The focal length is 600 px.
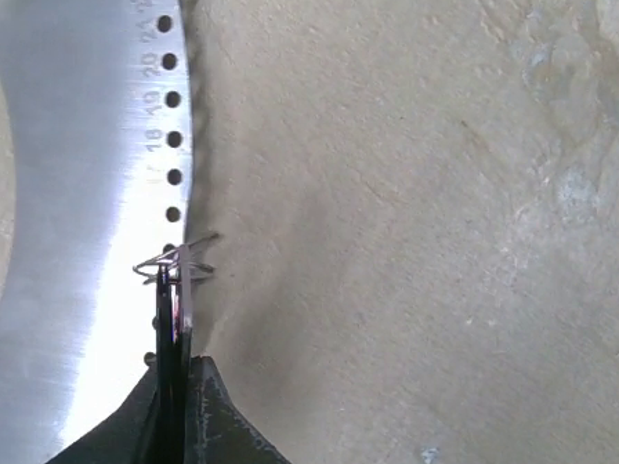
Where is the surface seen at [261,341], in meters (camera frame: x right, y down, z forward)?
(-0.014, 0.031, 0.167)

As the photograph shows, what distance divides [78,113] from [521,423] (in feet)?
0.490

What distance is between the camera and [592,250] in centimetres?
16.9

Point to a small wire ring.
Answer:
[176, 264]

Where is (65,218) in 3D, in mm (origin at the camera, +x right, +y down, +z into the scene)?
(-69, -4, 159)

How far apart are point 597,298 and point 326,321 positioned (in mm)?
72

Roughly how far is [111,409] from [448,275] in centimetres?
10.2

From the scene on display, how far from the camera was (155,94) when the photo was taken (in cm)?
15.7

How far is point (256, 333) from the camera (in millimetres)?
166

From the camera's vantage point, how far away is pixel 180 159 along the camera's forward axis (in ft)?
0.520

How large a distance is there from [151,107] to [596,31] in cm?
11.5

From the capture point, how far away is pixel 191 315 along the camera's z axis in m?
0.161

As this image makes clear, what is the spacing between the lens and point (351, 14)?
162 millimetres

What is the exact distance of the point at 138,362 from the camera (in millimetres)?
162

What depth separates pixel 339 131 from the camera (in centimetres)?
16.4
